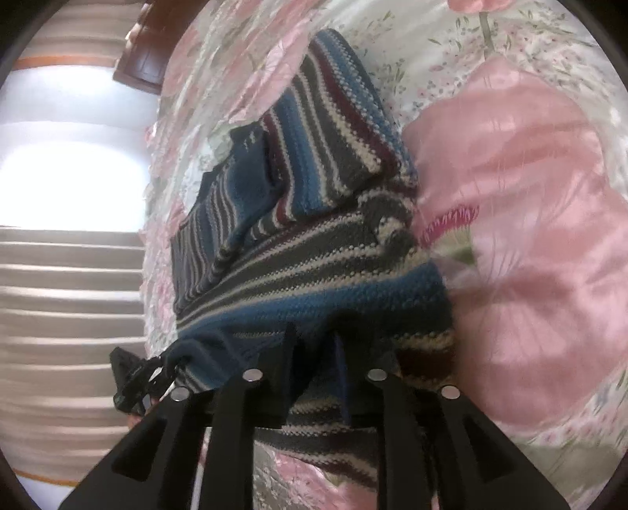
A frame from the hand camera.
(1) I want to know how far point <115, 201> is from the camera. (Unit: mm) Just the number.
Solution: 1186
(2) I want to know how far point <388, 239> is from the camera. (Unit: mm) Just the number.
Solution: 124
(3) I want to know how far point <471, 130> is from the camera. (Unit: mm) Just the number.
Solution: 89
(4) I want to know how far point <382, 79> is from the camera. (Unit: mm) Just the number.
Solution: 133
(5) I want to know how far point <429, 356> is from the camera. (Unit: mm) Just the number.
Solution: 105
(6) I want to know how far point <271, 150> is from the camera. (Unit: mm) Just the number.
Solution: 237
